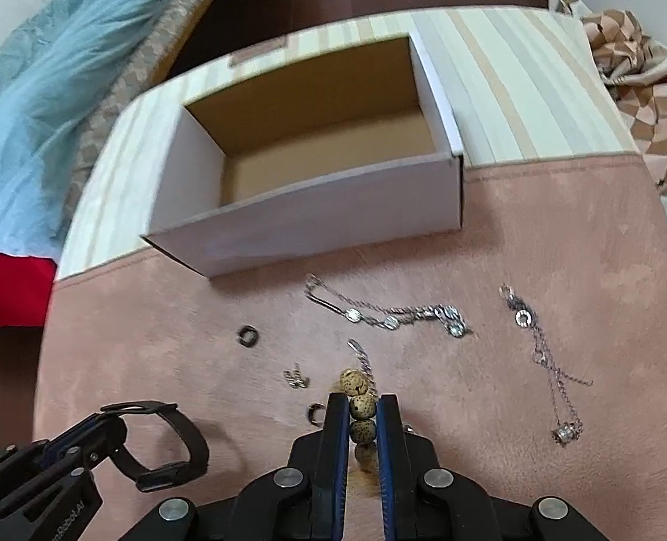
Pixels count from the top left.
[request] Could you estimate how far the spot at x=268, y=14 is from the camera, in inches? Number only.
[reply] 53.4
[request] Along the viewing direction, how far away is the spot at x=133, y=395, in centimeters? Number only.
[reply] 24.2
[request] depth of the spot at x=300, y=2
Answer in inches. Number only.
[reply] 52.6
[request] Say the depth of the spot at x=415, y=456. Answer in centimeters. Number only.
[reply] 8.0
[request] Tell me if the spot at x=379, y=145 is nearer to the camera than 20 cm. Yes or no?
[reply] No.
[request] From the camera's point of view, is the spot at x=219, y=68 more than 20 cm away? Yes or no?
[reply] Yes.
